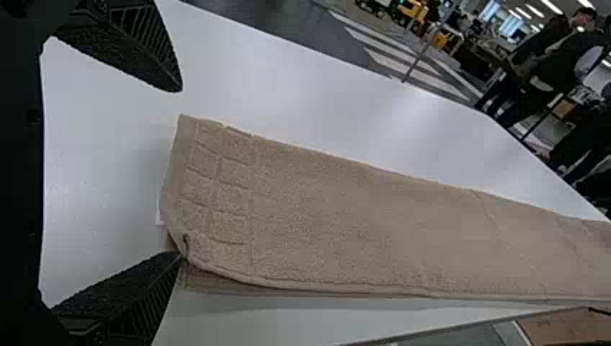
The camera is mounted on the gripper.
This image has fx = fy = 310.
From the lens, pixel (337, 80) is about 62.7 cm away.
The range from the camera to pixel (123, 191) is 22.6 cm.
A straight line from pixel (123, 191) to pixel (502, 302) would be 36.3 cm long.
